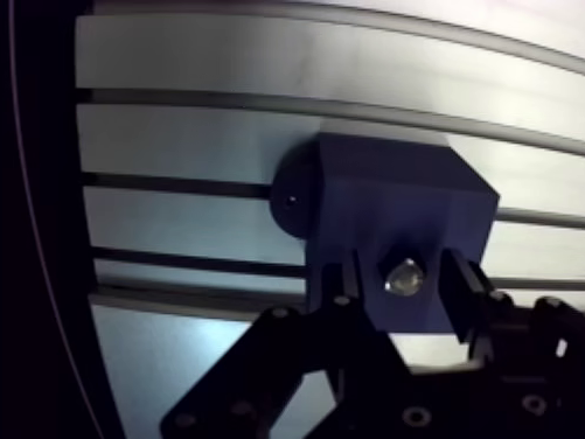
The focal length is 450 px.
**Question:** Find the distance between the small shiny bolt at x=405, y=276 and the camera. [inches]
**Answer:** Maybe 7.1 inches.

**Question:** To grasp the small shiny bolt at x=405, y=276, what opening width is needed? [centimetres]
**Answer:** Just about 1.5 centimetres.

